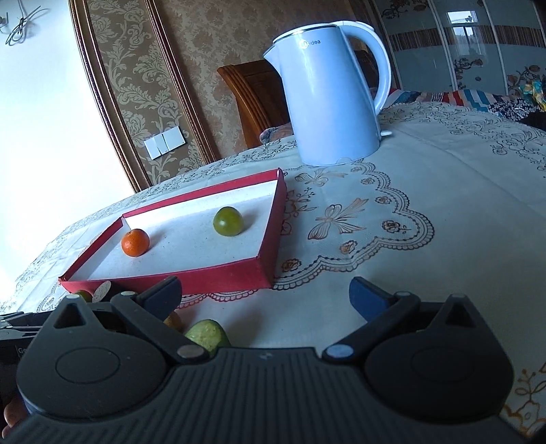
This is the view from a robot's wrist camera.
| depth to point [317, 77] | 34.4 cm. |
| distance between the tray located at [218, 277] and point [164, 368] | 15.5 cm. |
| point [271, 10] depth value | 132.1 cm. |
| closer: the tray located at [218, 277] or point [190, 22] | The tray located at [218, 277]. |
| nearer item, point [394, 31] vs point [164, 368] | Point [164, 368]. |
